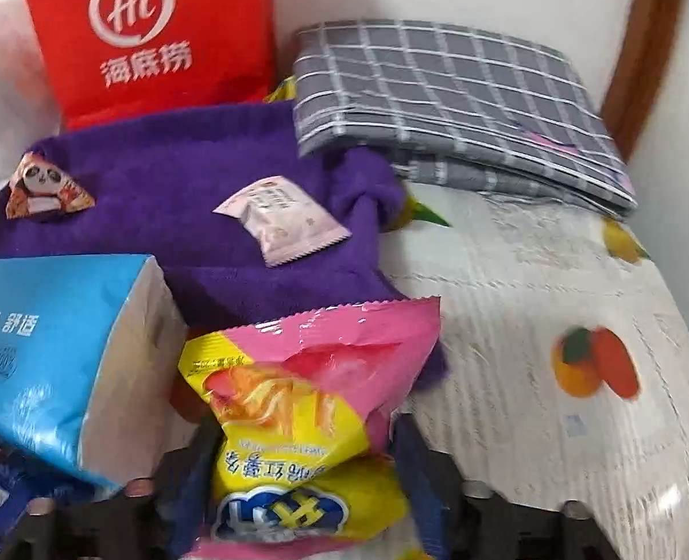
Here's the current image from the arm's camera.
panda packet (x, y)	(43, 191)
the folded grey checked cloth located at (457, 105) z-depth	266 mm
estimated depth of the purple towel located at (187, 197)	233 mm
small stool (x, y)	small stool not found
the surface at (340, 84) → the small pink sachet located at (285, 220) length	138 mm
